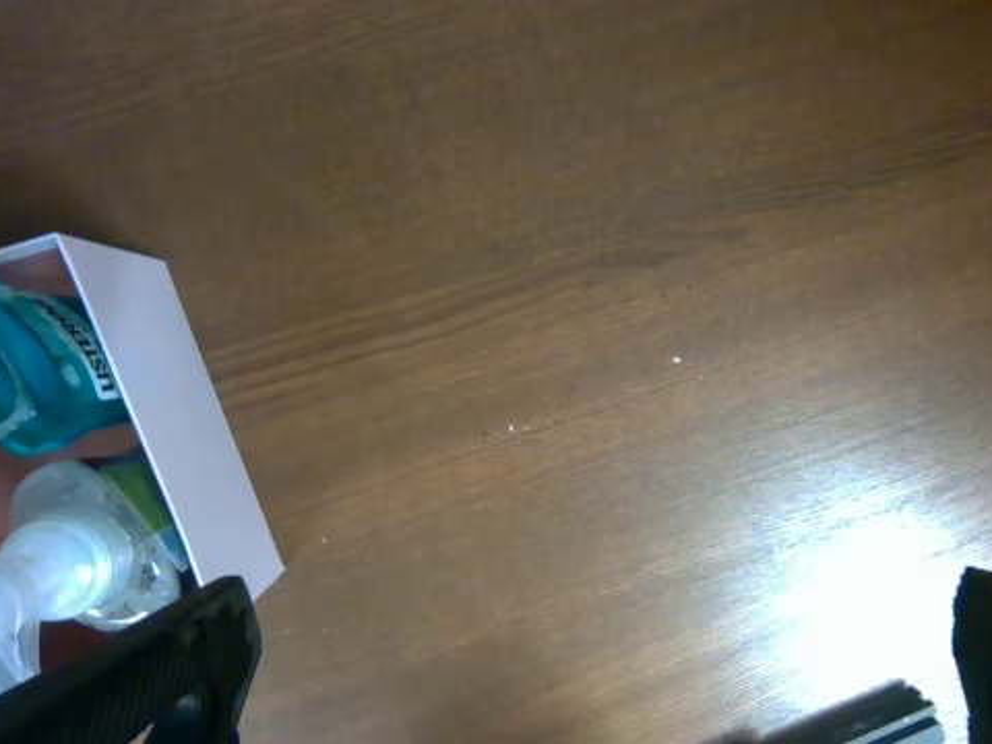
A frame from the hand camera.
### Do we move right or left to line up with the blue mouthwash bottle at (19, 379)? Tell me briefly.
Confirmed: left.

### How much further along its pointing direction must the tool tip go to reach the level of the blue mouthwash bottle at (19, 379) in m? Tell me briefly.
0.149 meters ahead.

